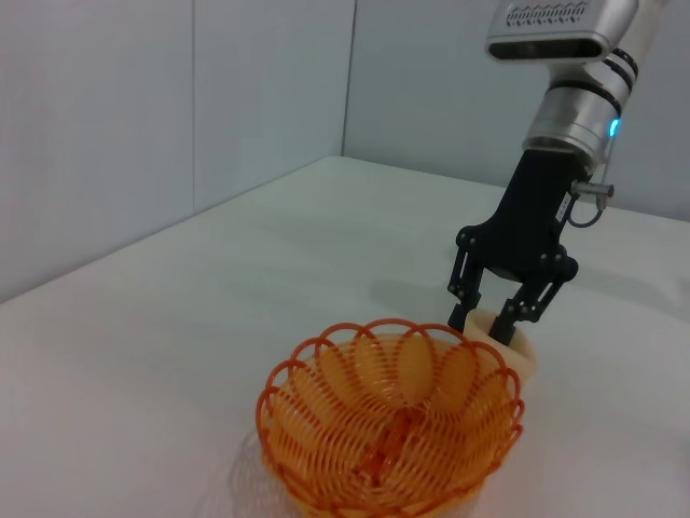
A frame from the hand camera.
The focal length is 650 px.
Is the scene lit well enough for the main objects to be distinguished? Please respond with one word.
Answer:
Yes
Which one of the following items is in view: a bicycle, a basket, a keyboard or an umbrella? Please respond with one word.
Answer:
Basket
The point at (524,360) vs the surface at (214,198), which is nearer the lens? Format: JSON
Answer:
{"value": "point at (524,360)"}
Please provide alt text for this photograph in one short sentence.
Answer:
A robotic arm with a black gripper reaches down to a pale object behind an orange woven basket on a white surface.
How far away from the viewer does the surface at (686,282) sit? (in inches) A rough figure will do. Format: JSON
Answer:
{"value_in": 25}
Does the surface at (543,86) lie farther from the camera than the surface at (116,85)? Format: JSON
Answer:
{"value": true}
